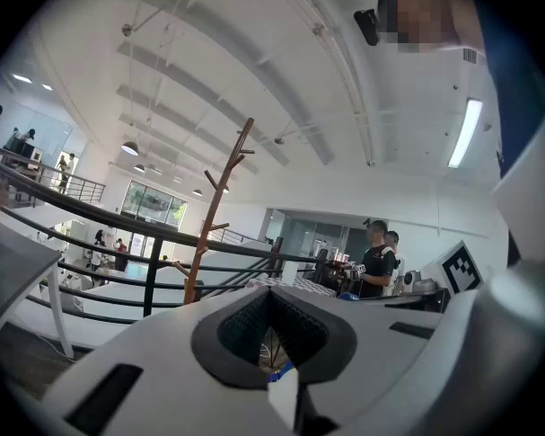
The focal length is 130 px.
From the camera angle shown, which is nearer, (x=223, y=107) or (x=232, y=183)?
(x=223, y=107)

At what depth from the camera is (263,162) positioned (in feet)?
14.917

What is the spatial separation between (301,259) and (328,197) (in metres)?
2.074

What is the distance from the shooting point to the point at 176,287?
2.739 feet

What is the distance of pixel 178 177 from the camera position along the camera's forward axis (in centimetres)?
519.4

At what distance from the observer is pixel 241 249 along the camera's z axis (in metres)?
1.243

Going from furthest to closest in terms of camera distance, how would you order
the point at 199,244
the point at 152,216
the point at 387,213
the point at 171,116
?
the point at 152,216
the point at 171,116
the point at 387,213
the point at 199,244

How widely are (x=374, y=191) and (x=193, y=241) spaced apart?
359.5cm

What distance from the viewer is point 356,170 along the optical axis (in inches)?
123.10

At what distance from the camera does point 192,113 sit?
2901 millimetres

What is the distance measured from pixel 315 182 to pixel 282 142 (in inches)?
71.66

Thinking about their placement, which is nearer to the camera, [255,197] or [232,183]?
[255,197]

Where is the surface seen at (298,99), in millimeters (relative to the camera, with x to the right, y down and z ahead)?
(495, -2230, 2058)

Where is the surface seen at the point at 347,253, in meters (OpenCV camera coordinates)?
(2.614, 1.252, 4.327)

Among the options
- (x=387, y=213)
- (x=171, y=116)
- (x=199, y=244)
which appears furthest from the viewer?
(x=171, y=116)

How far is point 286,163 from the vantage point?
14.207 ft

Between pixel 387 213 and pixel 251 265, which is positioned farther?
pixel 251 265

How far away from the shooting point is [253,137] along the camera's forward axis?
3.412 m

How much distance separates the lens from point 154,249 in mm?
695

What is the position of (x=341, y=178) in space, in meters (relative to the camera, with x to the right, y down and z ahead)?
(1.838, -1.056, 3.322)

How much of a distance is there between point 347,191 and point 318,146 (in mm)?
1343

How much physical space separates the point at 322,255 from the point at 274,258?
1.783 metres

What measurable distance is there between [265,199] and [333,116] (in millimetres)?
3277
